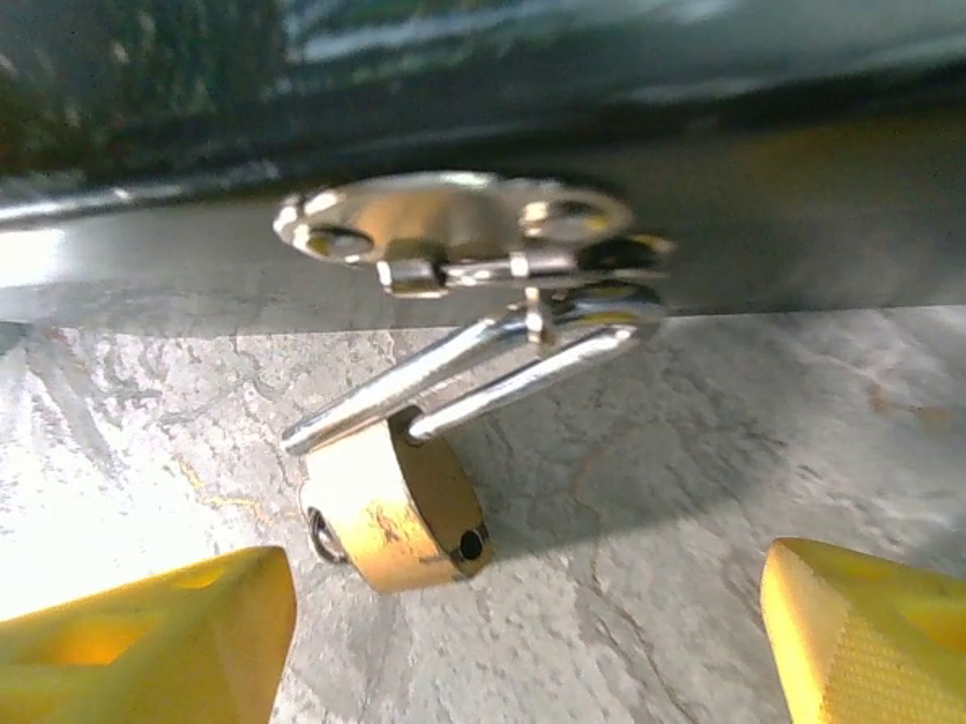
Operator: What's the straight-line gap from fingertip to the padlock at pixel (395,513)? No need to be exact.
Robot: approximately 24 millimeters
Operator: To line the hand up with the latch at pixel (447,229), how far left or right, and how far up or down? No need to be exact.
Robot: left: 6 millimeters, then up: 60 millimeters
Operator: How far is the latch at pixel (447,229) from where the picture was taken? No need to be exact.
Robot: approximately 44 millimeters
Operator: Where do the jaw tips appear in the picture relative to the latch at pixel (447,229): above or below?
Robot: below
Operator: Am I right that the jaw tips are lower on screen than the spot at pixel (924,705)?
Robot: no
